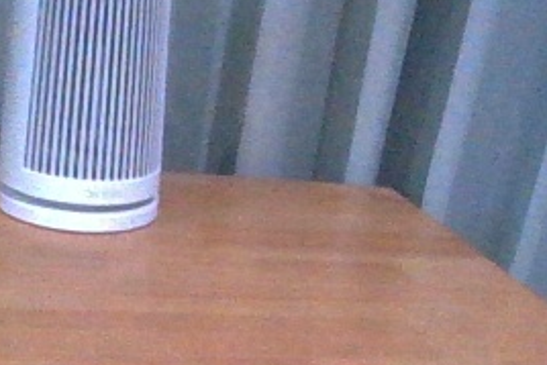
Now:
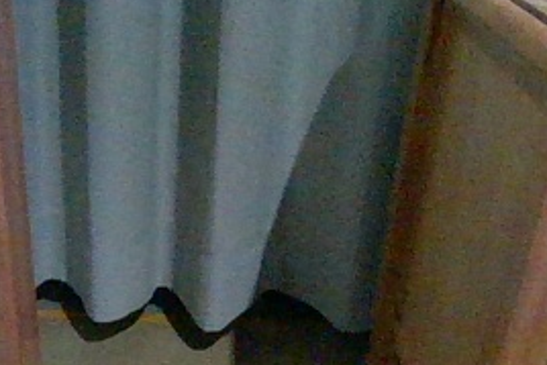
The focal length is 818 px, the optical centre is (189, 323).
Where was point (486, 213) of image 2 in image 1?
out of view
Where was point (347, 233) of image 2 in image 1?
out of view
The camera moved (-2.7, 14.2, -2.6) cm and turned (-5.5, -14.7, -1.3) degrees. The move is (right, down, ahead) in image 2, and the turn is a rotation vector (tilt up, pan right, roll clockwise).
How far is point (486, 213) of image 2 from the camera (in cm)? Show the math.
Match in image 1: out of view, so can't triangulate
Depth by eye ≈ 54.6 cm
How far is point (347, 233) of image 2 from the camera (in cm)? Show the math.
Match in image 1: out of view, so can't triangulate
Depth by eye ≈ 93.3 cm
